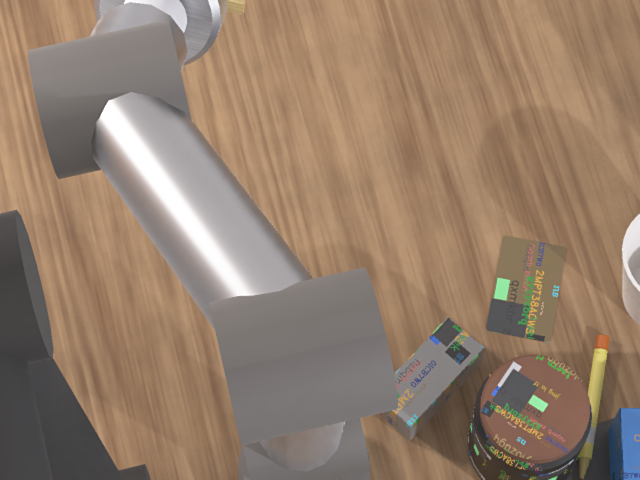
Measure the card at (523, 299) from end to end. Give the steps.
True size ≈ 8.4 cm
Edges: (517, 336), (535, 241)
Size in the image = sqrt((535 - 517)^2 + (336 - 241)^2) = 97 px
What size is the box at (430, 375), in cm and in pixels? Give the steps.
True size ≈ 9.6 cm
Edges: (388, 422), (468, 335)
Size in the image = sqrt((468 - 388)^2 + (422 - 335)^2) = 118 px
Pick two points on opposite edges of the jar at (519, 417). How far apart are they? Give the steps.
True size ≈ 8.9 cm
Edges: (472, 417), (591, 417)
Size in the image = 591 - 472 = 119 px
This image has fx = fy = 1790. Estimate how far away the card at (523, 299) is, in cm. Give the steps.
Depth = focal length * true size / size in the image = 1790 * 8.4 / 97 = 155.0 cm
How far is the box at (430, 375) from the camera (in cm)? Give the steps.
Depth = focal length * true size / size in the image = 1790 * 9.6 / 118 = 145.6 cm
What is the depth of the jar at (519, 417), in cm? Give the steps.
Depth = focal length * true size / size in the image = 1790 * 8.9 / 119 = 133.9 cm
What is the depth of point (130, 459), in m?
1.446
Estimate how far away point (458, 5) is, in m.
1.589
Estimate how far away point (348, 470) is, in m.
1.291
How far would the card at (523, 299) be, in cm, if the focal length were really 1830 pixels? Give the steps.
Depth = focal length * true size / size in the image = 1830 * 8.4 / 97 = 158.5 cm
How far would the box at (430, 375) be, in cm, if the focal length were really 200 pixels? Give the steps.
Depth = focal length * true size / size in the image = 200 * 9.6 / 118 = 16.3 cm
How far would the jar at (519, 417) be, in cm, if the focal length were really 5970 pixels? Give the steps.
Depth = focal length * true size / size in the image = 5970 * 8.9 / 119 = 446.5 cm
